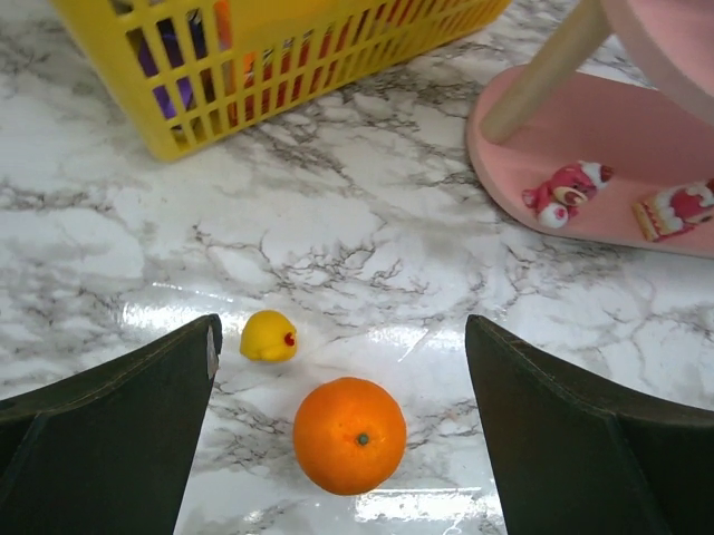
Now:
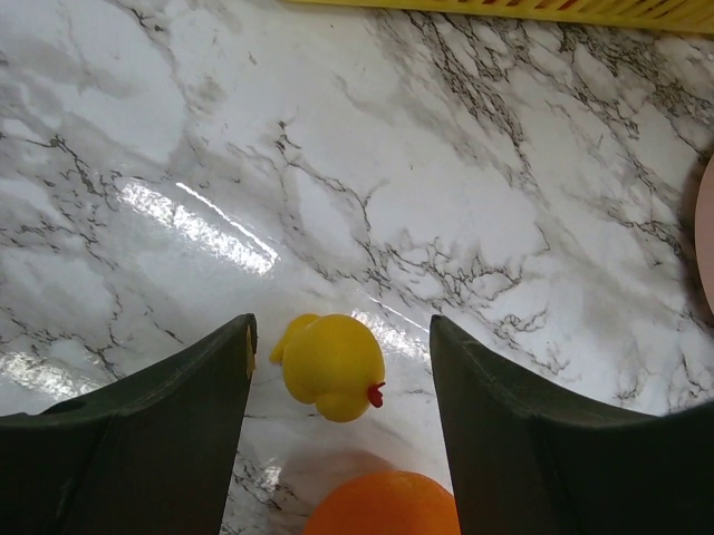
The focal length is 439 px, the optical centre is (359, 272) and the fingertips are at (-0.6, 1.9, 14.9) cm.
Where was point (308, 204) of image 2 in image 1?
[228, 263]
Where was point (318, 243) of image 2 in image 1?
[243, 281]
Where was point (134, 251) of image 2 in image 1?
[145, 328]
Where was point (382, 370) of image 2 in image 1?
[292, 328]
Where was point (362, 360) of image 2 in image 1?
[275, 327]
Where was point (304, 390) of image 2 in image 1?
[255, 354]
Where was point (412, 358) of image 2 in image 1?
[325, 321]
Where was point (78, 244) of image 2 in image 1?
[115, 338]
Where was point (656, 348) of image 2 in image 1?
[486, 250]
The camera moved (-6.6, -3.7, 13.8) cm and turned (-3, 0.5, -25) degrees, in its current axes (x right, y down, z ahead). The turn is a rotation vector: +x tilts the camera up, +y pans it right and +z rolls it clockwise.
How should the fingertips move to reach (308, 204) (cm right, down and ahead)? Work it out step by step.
Same point in image 1: (228, 263)
Lens distortion: small
Corrected for the turn = (228, 263) rotated by (3, -0.5, 25) degrees = (244, 185)
Parallax in x = 244 - 308 = -64 px
Pixels from centre = 244 - 359 = -115 px
Depth = (focal length * move right - pixels from centre * move ahead) / parallax = (439 * (-6.6) - (-115) * 13.8) / (-64) = (-2897.4 - (-1587)) / (-64) = -1310.4 / (-64) = 20.5 cm
Right of the camera = (x - centre x) * depth / focal length = (308 - 359) * 20.5 / 439 = -2.4 cm
Down from the camera = (y - centre y) * depth / focal length = (204 - 272) * 20.5 / 439 = -3.2 cm
Offset = (right, down, depth) - fingertips = (-2.4, -3.2, 20.5) - (-0.6, 1.9, 14.9) = (-1.8, -5.1, 5.6) cm
Between the fingers? no
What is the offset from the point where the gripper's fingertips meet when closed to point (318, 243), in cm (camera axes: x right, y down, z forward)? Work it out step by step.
Same point in image 1: (243, 281)
Lens distortion: small
Corrected for the turn = (243, 281) rotated by (3, -0.5, 25) degrees = (251, 208)
Parallax in x = 251 - 318 = -67 px
Pixels from centre = 251 - 359 = -108 px
Depth = (focal length * move right - pixels from centre * move ahead) / parallax = (439 * (-6.6) - (-108) * 13.8) / (-67) = (-2897.4 - (-1490.4)) / (-67) = -1407 / (-67) = 21.0 cm
Right of the camera = (x - centre x) * depth / focal length = (318 - 359) * 21.0 / 439 = -2.0 cm
Down from the camera = (y - centre y) * depth / focal length = (243 - 272) * 21.0 / 439 = -1.4 cm
Offset = (right, down, depth) - fingertips = (-2.0, -1.4, 21.0) - (-0.6, 1.9, 14.9) = (-1.4, -3.3, 6.1) cm
Between the fingers? no
